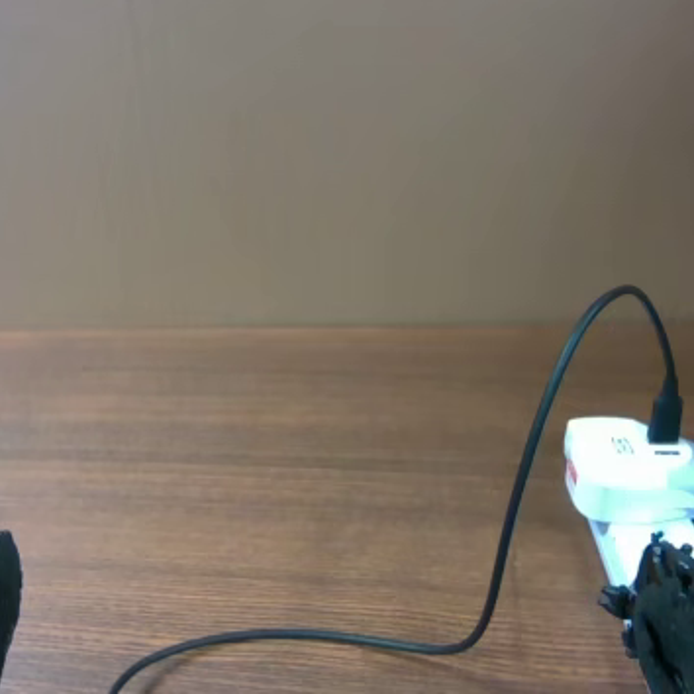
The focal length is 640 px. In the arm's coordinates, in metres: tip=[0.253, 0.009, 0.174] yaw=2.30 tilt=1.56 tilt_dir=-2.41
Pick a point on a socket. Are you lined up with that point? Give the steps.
Socket: at (647, 485)
Spot straight below the gripper: below the image
Error right in the image ≈ 0.152 m
Error up in the image ≈ 0.187 m
Image right, in the arm's axes = (cos(yaw), sin(yaw)) = (cos(2.30), sin(2.30)) = (-0.666, 0.746)
Image up, in the arm's axes = (-sin(yaw), cos(yaw)) = (-0.746, -0.666)
Move = error right × image right + error up × image up = 0.152 × (-0.666, 0.746) + 0.187 × (-0.746, -0.666) = (-0.241, -0.011) m
New position = tip + move = (0.253, 0.009) + (-0.241, -0.011) = (0.012, -0.002) m
Distance to move = √((-0.241)² + (-0.011)²) = 0.241 m
Lined up (within 0.02 m)? 0.241 ≥ 0.02, so no
